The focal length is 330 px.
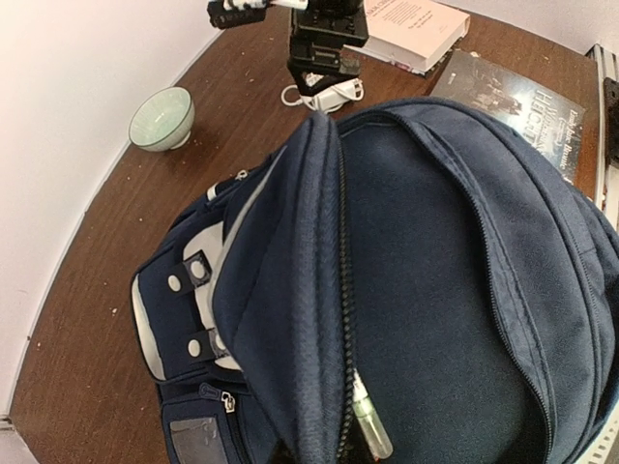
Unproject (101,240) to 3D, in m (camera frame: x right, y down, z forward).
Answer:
(-0.344, -0.003, 0.439)

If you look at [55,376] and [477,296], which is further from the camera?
[55,376]

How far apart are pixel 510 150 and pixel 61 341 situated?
612 millimetres

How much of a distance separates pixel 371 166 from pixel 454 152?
0.145 feet

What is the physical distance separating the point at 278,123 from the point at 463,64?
0.940 ft

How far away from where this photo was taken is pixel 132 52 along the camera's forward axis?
432 mm

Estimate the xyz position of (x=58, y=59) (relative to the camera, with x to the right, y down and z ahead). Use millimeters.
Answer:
(-386, -272, 325)

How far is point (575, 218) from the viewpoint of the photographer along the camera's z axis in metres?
0.144

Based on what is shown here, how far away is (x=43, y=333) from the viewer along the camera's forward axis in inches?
16.19

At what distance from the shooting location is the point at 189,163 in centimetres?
44.7

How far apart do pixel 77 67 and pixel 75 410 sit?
1.730 ft

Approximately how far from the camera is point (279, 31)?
51.7 cm

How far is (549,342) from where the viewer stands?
12.6cm

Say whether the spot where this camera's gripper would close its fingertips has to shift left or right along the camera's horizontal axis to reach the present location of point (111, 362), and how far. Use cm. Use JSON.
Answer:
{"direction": "left", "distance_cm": 28.7}

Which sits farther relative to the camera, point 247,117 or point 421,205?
point 247,117

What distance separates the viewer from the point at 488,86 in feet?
1.223

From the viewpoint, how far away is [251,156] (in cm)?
42.8

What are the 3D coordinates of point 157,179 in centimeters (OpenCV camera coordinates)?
(-24.6, -9.6, 45.1)

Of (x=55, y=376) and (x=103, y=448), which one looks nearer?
(x=103, y=448)

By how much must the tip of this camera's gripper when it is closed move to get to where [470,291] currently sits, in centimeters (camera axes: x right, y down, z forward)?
(7.0, -3.0, 4.7)

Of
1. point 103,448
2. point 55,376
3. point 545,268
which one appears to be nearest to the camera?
point 545,268

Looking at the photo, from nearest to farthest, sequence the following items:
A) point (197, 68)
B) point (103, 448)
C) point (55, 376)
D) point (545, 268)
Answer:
point (545, 268)
point (103, 448)
point (55, 376)
point (197, 68)

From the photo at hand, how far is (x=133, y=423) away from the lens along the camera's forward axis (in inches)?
13.24

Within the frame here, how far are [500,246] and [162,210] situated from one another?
42.6cm

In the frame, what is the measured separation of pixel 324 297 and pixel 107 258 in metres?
0.469

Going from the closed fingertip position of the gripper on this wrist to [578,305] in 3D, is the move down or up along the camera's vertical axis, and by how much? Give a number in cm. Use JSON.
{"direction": "up", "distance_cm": 2.1}

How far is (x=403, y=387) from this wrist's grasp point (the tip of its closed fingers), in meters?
0.060
